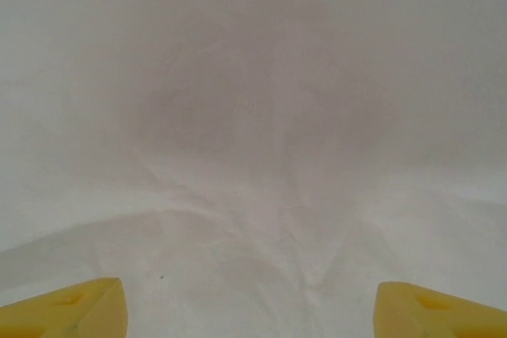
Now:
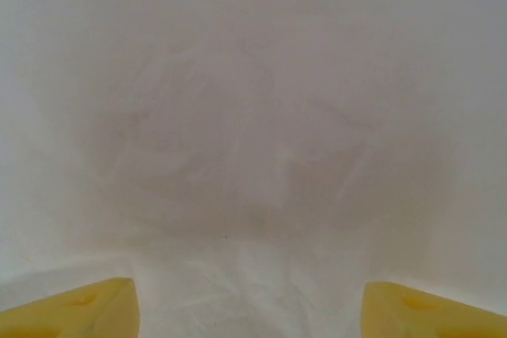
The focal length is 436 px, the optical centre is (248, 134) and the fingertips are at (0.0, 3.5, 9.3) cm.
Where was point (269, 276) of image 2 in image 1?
[269, 225]
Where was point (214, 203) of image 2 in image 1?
[226, 164]
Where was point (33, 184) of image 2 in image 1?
[82, 151]
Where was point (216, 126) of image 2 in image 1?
[228, 104]
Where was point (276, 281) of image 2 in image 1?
[274, 229]
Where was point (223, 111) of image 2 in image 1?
[234, 93]
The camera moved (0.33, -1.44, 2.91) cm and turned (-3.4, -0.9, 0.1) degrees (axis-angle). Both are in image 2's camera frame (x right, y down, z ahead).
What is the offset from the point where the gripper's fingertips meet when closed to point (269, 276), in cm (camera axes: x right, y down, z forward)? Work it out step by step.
Same point in image 1: (269, 225)
Lens distortion: small
With the camera's turn undone = (269, 225) rotated by (3.4, 0.9, -0.1) degrees = (276, 198)
Shift in y = 198 - 276 = -78 px
Pixels from centre = 198 - 134 = 64 px
Depth = (focal length * move down - pixels from centre * move ahead) / shift = (436 * (-1.44) - 64 * 2.91) / (-78) = (-627.84 - 186.24) / (-78) = -814.08 / (-78) = 10.4 cm
Right of the camera = (x - centre x) * depth / focal length = (269 - 248) * 10.4 / 436 = 0.5 cm
Down from the camera = (y - centre y) * depth / focal length = (276 - 134) * 10.4 / 436 = 3.4 cm
Offset = (right, down, depth) - fingertips = (0.5, 3.4, 10.4) - (0.0, 3.5, 9.3) = (0.5, -0.1, 1.1) cm
If I closed now, would that point be between the fingertips? maybe
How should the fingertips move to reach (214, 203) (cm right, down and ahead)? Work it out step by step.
Same point in image 1: (226, 164)
Lens distortion: small
With the camera's turn undone = (226, 164) rotated by (3.4, 0.9, -0.1) degrees = (233, 138)
Shift in y = 138 - 203 = -65 px
Pixels from centre = 138 - 134 = 4 px
Depth = (focal length * move down - pixels from centre * move ahead) / shift = (436 * (-1.44) - 4 * 2.91) / (-65) = (-627.84 - 11.64) / (-65) = -639.48 / (-65) = 9.8 cm
Right of the camera = (x - centre x) * depth / focal length = (214 - 248) * 9.8 / 436 = -0.8 cm
Down from the camera = (y - centre y) * depth / focal length = (203 - 134) * 9.8 / 436 = 1.6 cm
Offset = (right, down, depth) - fingertips = (-0.8, 1.6, 9.8) - (0.0, 3.5, 9.3) = (-0.8, -1.9, 0.5) cm
If I closed now, would that point be between the fingertips? maybe
